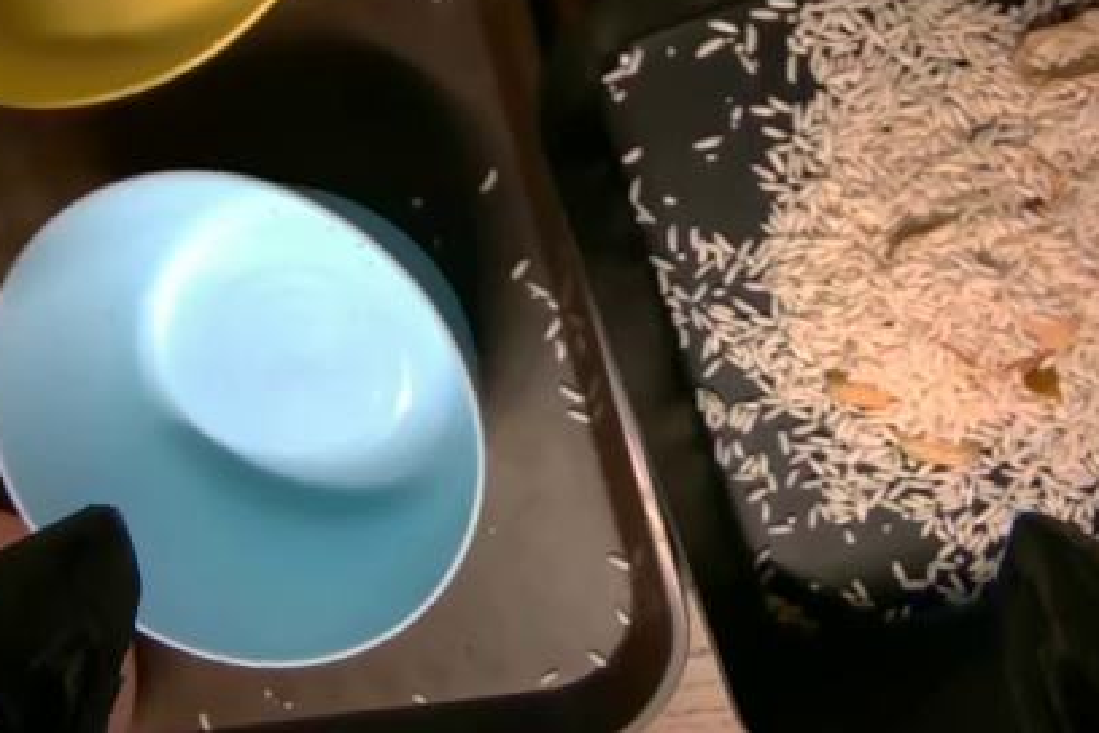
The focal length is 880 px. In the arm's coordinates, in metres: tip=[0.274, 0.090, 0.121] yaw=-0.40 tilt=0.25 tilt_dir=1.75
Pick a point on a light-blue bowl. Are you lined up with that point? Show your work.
Light-blue bowl: at (230, 362)
Going straight down, the gripper lands at: (625, 306)
Error right in the picture ≈ -0.109 m
Error up in the picture ≈ -0.024 m
Picture right, in the arm's axes = (cos(yaw), sin(yaw)) = (cos(-0.40), sin(-0.40)) = (0.921, -0.389)
Picture up, in the arm's axes = (-sin(yaw), cos(yaw)) = (0.389, 0.921)
Move = error right · picture right + error up · picture up = -0.109 · (0.921, -0.389) + (-0.024) · (0.389, 0.921) = (-0.110, 0.020) m
New position = tip + move = (0.274, 0.090) + (-0.110, 0.020) = (0.164, 0.110) m
Distance to move = √((-0.110)² + 0.020²) = 0.112 m
Lined up (within 0.02 m)? 0.112 ≥ 0.02, so no
